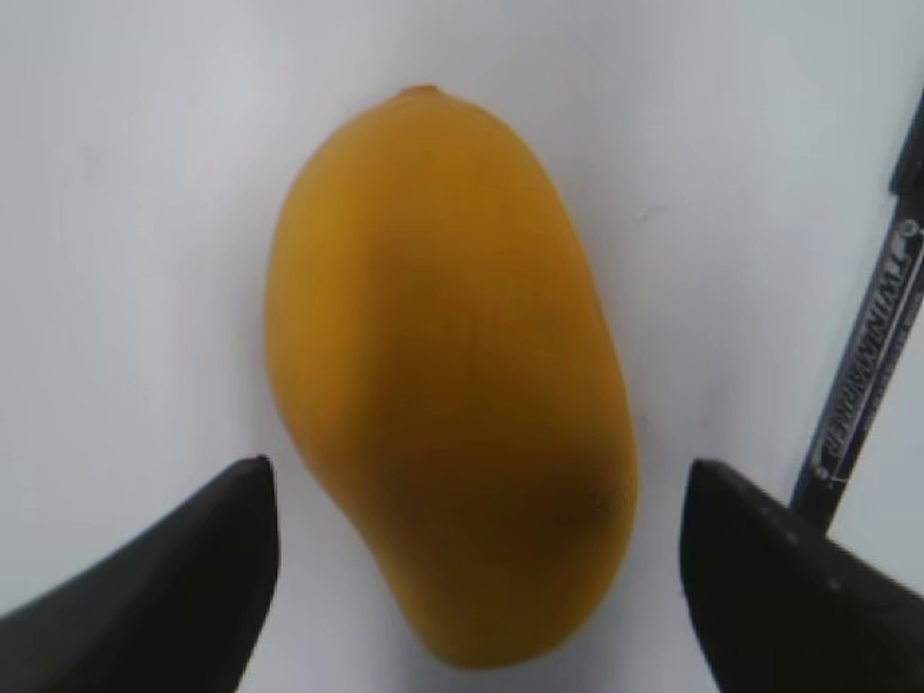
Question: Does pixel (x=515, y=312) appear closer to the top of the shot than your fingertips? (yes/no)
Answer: Yes

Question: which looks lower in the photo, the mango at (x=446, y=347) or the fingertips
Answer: The fingertips

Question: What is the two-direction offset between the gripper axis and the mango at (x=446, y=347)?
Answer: Left by 0.2 inches; up by 1.2 inches

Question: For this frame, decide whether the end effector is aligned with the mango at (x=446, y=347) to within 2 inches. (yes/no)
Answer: Yes

